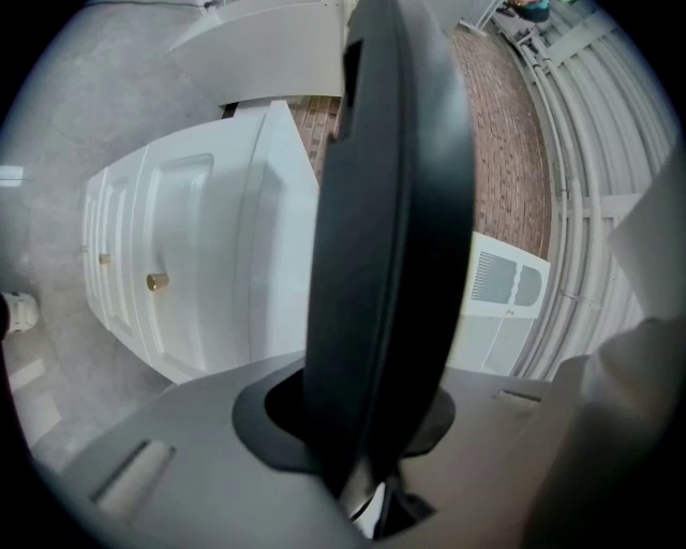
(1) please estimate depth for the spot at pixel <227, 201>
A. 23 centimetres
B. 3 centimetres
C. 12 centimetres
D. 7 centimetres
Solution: C. 12 centimetres
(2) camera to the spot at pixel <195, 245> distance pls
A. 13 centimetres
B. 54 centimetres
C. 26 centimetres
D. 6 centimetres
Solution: A. 13 centimetres
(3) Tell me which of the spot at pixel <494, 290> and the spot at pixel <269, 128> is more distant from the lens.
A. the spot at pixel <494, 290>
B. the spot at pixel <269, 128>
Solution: A. the spot at pixel <494, 290>
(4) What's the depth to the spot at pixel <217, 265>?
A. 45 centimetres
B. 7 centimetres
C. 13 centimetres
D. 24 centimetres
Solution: C. 13 centimetres
